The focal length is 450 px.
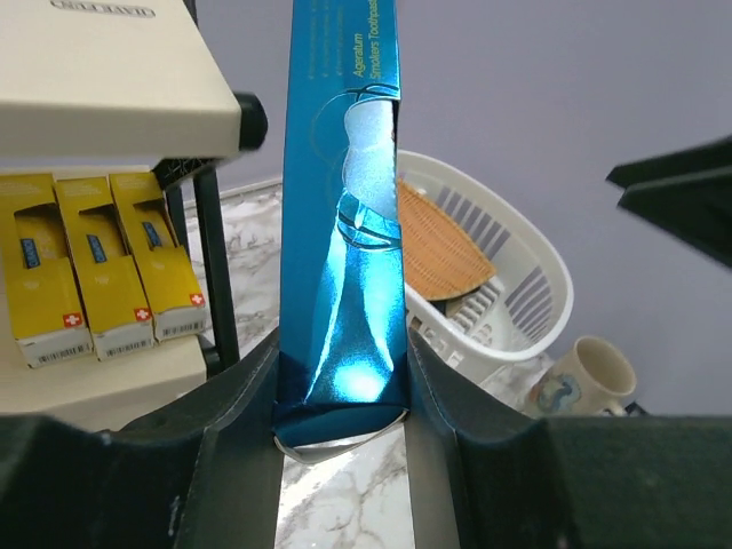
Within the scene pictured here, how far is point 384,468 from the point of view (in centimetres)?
55.6

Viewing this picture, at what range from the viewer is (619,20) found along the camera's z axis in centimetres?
59.1

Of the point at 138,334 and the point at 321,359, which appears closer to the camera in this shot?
the point at 321,359

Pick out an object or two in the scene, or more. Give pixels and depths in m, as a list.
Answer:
- box [344,229]: 0.133 m

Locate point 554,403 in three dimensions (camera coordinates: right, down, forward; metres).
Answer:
(0.265, 0.176, 0.637)

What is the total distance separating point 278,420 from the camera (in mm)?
111

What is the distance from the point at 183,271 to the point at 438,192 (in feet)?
1.881

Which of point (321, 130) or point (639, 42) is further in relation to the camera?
point (639, 42)

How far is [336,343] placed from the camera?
12.1cm

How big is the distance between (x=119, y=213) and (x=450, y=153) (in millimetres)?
638

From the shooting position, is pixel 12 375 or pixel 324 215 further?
pixel 12 375

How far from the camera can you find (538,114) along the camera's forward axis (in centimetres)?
71.4

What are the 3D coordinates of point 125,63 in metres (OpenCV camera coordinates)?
(-0.098, -0.087, 0.179)

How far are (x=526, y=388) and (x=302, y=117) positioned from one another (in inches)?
26.61

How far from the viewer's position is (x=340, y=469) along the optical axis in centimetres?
53.7

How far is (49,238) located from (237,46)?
437 millimetres

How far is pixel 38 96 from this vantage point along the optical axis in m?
0.147

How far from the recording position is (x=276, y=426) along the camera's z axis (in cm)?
11.0
